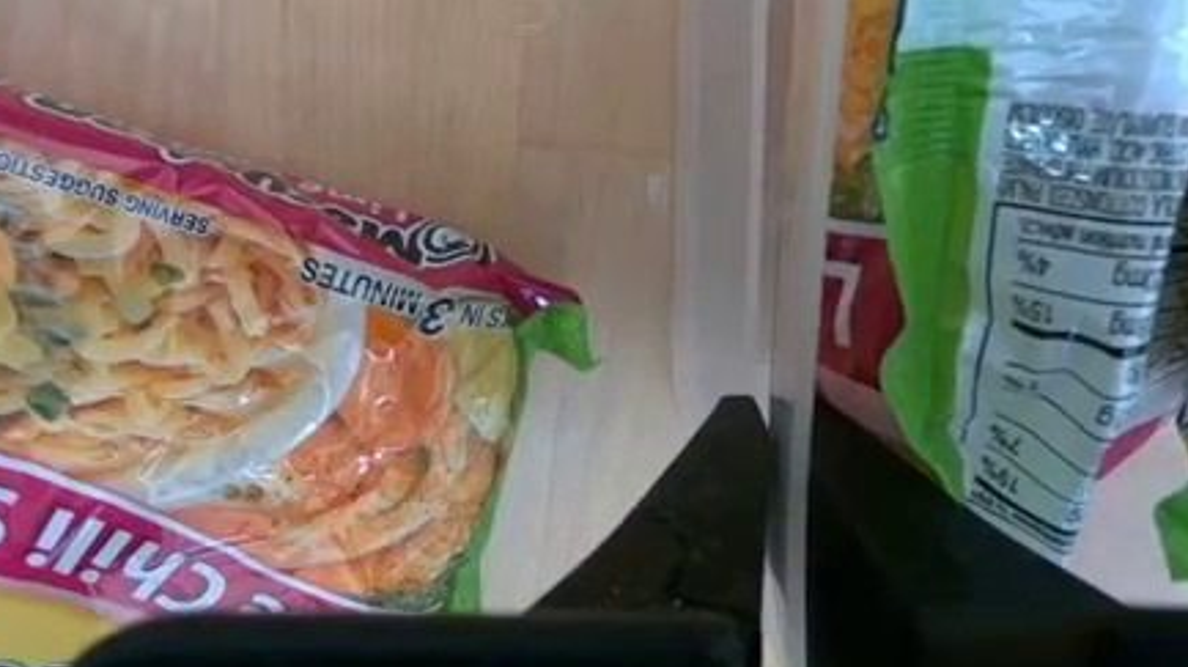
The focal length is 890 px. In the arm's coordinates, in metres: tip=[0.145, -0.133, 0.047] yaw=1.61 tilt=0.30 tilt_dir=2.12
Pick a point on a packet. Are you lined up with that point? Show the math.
Packet: pixel (157, 363)
Spot straight below the gripper: (641, 312)
Gap right in the image: about -0.073 m
Gap up in the image: about 0.005 m (as if seen from straight overhead; perspective puts the point's pixel below the landing spot)
Image right, in the arm's axes = (cos(yaw), sin(yaw)) = (cos(1.61), sin(1.61)) = (-0.039, 0.999)
Image up, in the arm's axes = (-sin(yaw), cos(yaw)) = (-0.999, -0.039)
Move = gap right * image right + gap up * image up = -0.073 * (-0.039, 0.999) + 0.005 * (-0.999, -0.039) = (-0.002, -0.073) m
New position = tip + move = (0.145, -0.133) + (-0.002, -0.073) = (0.143, -0.206) m
Distance to move = sqrt((-0.002)^2 + (-0.073)^2) = 0.073 m
Lined up (within 0.02 m)? 0.073 >= 0.02, so no
